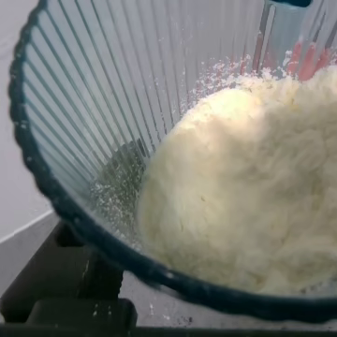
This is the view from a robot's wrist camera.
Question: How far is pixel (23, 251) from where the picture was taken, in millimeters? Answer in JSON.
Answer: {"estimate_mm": 548}

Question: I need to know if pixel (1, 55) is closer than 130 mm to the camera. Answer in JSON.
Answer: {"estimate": false}

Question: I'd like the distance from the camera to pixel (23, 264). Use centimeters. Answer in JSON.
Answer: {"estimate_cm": 53.3}

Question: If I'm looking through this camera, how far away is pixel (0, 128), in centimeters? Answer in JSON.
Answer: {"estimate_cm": 38.2}

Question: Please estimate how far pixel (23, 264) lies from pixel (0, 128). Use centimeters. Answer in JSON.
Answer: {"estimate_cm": 26.0}

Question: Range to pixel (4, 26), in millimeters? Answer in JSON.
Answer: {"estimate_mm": 294}

